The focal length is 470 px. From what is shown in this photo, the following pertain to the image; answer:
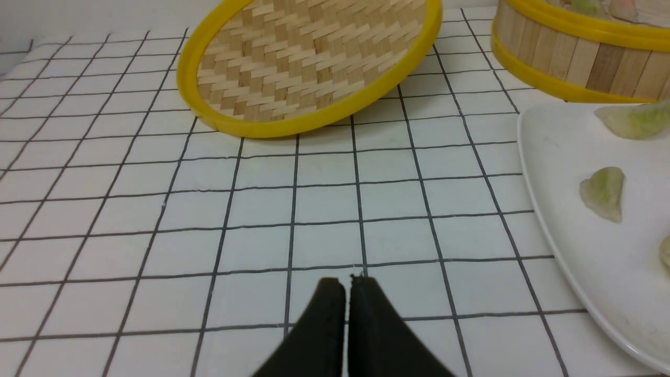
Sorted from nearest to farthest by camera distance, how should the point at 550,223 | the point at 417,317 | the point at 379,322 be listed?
the point at 379,322 → the point at 417,317 → the point at 550,223

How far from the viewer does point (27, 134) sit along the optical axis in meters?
0.42

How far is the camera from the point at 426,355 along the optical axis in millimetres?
81

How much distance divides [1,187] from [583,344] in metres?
0.42

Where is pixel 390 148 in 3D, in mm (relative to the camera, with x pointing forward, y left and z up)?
(383, -43, 37)

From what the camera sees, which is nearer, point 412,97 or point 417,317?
point 417,317

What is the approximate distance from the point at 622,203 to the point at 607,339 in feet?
0.34

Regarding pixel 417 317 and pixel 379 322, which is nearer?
pixel 379 322

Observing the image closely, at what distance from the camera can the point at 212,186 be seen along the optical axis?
0.36 metres

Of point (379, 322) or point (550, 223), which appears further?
point (550, 223)

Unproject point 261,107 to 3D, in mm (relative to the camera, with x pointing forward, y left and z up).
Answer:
(421, 67, 77)

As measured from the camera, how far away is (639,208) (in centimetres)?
30.9

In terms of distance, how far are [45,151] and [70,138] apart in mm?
23

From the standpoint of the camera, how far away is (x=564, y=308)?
10.48 inches

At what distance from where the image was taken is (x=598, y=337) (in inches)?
9.91

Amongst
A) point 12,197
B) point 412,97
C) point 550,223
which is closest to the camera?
point 550,223

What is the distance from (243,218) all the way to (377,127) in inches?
5.69

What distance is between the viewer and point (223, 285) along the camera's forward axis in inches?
11.43

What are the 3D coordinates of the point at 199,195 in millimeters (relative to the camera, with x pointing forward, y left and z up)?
(353, 103, 0)

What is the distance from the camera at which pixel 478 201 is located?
332 mm

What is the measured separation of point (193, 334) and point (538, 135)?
11.03 inches

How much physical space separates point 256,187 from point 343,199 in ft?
0.22

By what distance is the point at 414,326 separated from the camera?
0.860 ft
